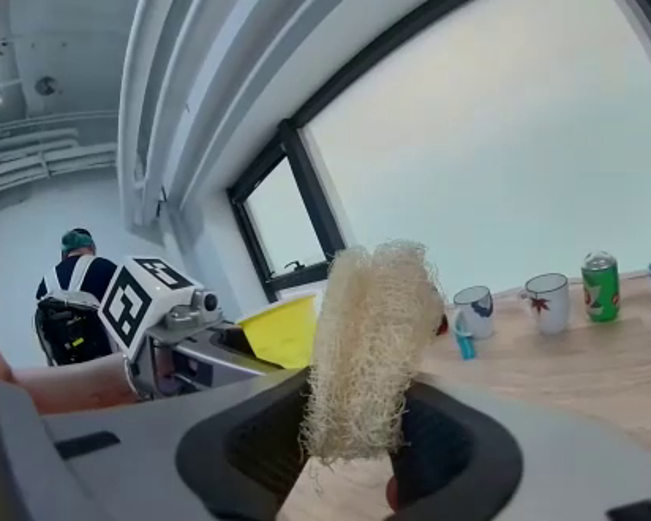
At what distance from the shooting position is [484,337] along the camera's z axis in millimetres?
413

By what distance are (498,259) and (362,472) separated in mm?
872

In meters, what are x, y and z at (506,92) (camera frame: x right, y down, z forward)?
(0.614, -0.584, 0.579)

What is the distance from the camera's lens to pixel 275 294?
1963 mm

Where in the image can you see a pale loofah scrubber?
[362,340]

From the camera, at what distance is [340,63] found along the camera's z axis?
88.5cm

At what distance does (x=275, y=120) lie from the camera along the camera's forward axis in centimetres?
118.9

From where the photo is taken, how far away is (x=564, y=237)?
60.2cm

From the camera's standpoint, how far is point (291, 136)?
122.7 cm

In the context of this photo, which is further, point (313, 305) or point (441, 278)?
point (441, 278)

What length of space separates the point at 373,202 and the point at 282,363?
3.402 ft

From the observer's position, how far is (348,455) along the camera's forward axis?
0.087 meters

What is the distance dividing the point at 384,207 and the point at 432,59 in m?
0.672

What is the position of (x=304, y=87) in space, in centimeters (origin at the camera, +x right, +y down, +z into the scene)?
(-11.7, -82.0, 98.4)

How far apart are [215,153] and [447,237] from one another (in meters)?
1.405

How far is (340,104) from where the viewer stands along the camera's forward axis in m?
1.050

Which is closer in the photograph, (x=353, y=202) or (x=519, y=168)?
(x=519, y=168)

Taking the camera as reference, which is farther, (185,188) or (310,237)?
(185,188)
